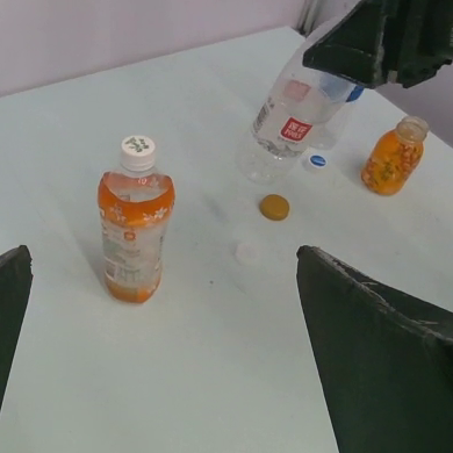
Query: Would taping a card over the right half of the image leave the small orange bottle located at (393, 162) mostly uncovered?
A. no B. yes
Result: A
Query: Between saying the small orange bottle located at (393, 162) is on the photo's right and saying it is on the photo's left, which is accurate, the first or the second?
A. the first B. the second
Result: A
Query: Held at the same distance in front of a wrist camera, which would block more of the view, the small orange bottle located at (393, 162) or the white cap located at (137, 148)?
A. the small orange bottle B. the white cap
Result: A
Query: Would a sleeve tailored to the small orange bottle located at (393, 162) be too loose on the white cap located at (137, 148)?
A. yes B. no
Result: A
